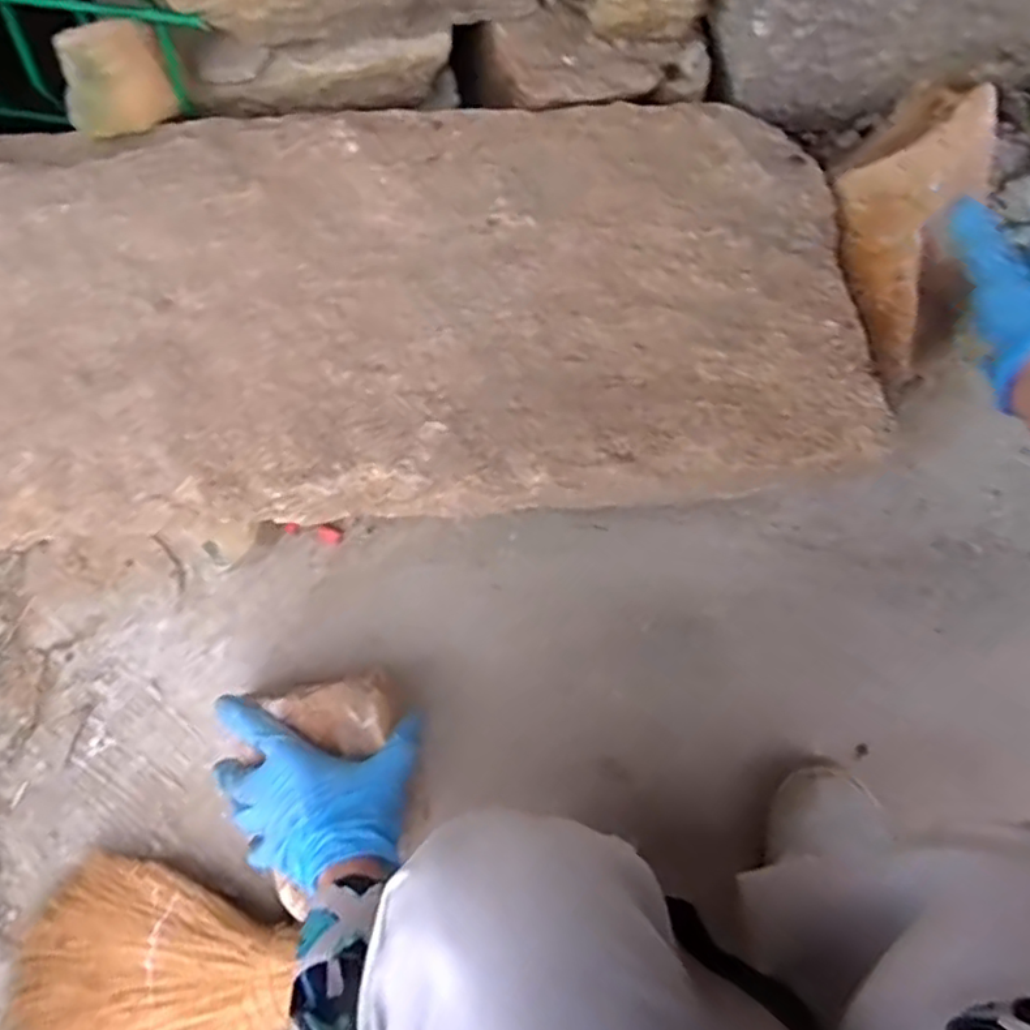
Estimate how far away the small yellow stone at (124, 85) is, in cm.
47.7
